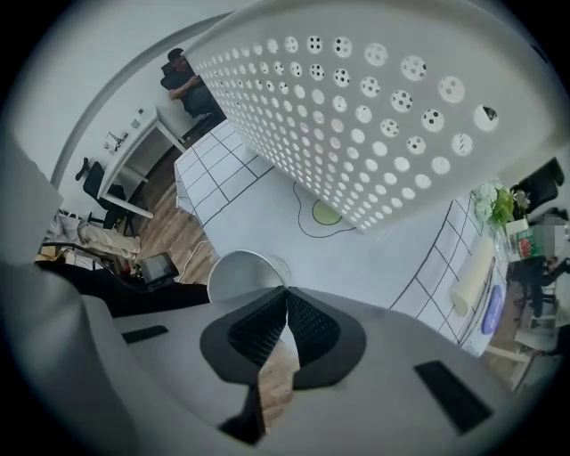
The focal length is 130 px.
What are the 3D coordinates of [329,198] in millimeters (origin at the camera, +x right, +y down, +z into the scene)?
(58, -36, 185)

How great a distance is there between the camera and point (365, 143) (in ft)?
0.244

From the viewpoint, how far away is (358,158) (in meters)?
0.090

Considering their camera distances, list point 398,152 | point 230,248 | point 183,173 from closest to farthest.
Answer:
1. point 398,152
2. point 230,248
3. point 183,173

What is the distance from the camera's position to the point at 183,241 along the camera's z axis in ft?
3.815

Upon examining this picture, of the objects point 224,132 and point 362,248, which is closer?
point 362,248

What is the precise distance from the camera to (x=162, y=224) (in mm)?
1283

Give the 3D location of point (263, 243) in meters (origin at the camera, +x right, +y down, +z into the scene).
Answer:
(-0.039, 0.032, 0.207)

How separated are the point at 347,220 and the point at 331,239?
1.49 inches

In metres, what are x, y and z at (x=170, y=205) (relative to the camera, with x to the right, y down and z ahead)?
(-1.444, -0.222, 1.345)

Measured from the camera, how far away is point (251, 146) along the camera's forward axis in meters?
0.250

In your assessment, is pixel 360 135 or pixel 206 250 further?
pixel 206 250

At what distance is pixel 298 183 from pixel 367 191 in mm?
135

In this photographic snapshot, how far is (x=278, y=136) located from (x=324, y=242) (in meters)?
0.158

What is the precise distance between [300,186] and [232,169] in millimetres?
152

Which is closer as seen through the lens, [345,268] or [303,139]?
[303,139]

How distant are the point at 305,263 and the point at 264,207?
0.111m

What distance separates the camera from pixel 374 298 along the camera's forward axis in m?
0.161

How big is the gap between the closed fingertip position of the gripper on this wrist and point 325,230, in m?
0.122

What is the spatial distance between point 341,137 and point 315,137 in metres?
0.029

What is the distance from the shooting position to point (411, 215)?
86 millimetres

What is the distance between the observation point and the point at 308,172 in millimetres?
174

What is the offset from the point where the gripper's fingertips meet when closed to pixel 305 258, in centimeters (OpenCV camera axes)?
(3.2, -0.1, 8.6)

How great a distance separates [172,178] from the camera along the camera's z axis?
149.0 centimetres

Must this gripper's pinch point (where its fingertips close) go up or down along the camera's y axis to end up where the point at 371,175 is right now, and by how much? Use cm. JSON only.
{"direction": "up", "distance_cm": 9.0}

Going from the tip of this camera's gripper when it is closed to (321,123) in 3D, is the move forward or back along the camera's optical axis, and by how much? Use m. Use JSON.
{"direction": "back", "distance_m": 0.019}

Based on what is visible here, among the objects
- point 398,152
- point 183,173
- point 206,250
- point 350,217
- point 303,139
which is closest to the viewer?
point 398,152
